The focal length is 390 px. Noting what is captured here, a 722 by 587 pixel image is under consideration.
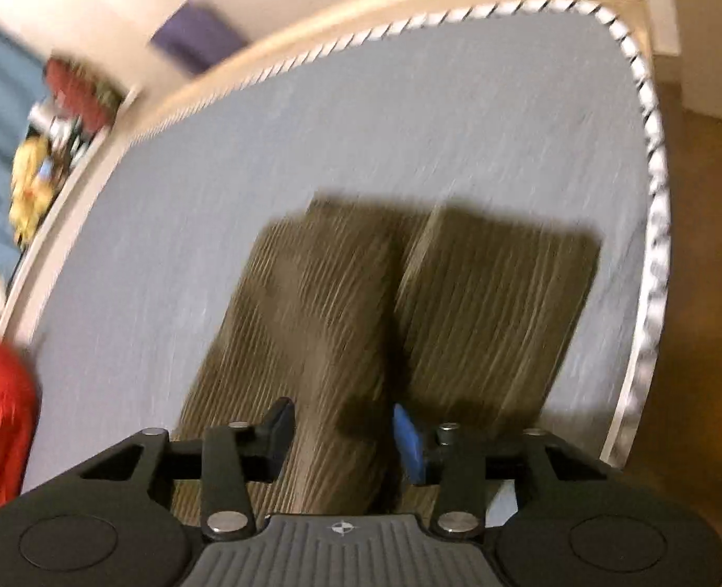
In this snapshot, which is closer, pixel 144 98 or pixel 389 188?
pixel 389 188

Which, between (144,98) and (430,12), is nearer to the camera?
(430,12)

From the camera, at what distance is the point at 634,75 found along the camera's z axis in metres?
0.213

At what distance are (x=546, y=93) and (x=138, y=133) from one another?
1.536 meters

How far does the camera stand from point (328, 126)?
41.0cm

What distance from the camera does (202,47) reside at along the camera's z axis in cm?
98.6

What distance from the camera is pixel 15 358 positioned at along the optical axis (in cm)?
84.8

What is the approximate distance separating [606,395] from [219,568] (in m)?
0.180

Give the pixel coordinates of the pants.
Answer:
[358, 306]

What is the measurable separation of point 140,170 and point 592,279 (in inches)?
43.06

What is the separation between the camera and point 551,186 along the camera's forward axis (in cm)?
22.2

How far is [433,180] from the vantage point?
0.281m

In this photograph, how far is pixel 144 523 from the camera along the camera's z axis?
49 millimetres

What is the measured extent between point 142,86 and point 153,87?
4.9 cm

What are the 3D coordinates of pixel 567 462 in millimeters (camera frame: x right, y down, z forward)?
(47, 38, 74)

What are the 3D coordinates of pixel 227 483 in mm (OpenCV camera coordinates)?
(-26, 37, 66)

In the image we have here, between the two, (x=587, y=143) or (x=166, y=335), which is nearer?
(x=587, y=143)

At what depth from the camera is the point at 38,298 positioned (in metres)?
1.077
